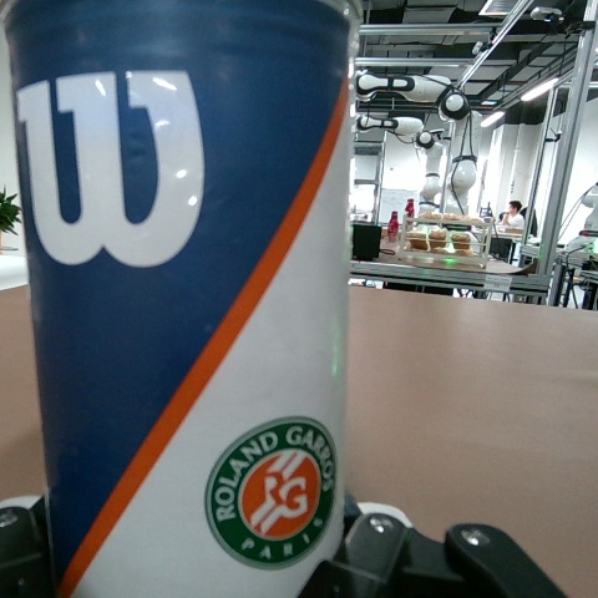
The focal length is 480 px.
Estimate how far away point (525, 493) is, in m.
0.31
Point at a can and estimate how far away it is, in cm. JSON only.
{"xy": [182, 127], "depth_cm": 6.6}
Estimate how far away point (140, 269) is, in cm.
7.0
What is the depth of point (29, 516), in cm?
11.2
